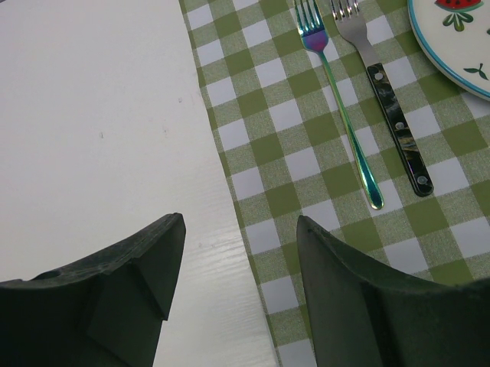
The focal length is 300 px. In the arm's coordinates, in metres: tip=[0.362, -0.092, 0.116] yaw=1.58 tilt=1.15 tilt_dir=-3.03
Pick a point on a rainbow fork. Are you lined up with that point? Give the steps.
Rainbow fork: pixel (366, 176)
Spot straight below the gripper: (271, 235)
Gap right in the image: about 0.078 m
Gap up in the image: about 0.047 m
Image right, in the arm's axes = (cos(yaw), sin(yaw)) = (cos(1.58), sin(1.58)) = (-0.009, 1.000)
Image up, in the arm's axes = (-sin(yaw), cos(yaw)) = (-1.000, -0.009)
Move = gap right * image right + gap up * image up = 0.078 * (-0.009, 1.000) + 0.047 * (-1.000, -0.009) = (-0.048, 0.078) m
Goal = tip + move = (0.362, -0.092) + (-0.048, 0.078) = (0.314, -0.014) m
Distance to move = sqrt((-0.048)^2 + 0.078^2) = 0.092 m
Lined up (within 0.02 m)? 0.092 >= 0.02, so no
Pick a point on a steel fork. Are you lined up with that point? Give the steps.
Steel fork: pixel (390, 115)
Spot straight below the gripper: (271, 235)
Gap right in the image: about 0.100 m
Gap up in the image: about 0.095 m
Image right, in the arm's axes = (cos(yaw), sin(yaw)) = (cos(1.58), sin(1.58)) = (-0.009, 1.000)
Image up, in the arm's axes = (-sin(yaw), cos(yaw)) = (-1.000, -0.009)
Move = gap right * image right + gap up * image up = 0.100 * (-0.009, 1.000) + 0.095 * (-1.000, -0.009) = (-0.096, 0.099) m
Goal = tip + move = (0.362, -0.092) + (-0.096, 0.099) = (0.266, 0.007) m
Distance to move = sqrt((-0.096)^2 + 0.099^2) = 0.138 m
Lined up (within 0.02 m)? 0.138 >= 0.02, so no
